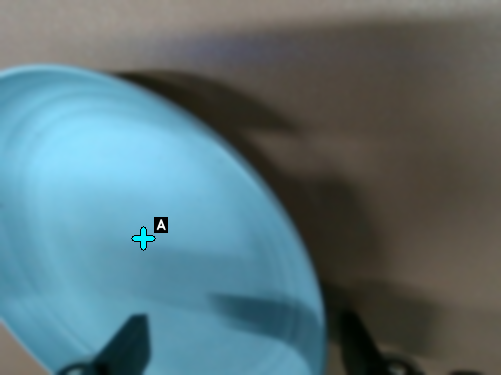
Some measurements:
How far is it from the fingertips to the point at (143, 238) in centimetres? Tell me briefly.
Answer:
About 6.4 centimeters.
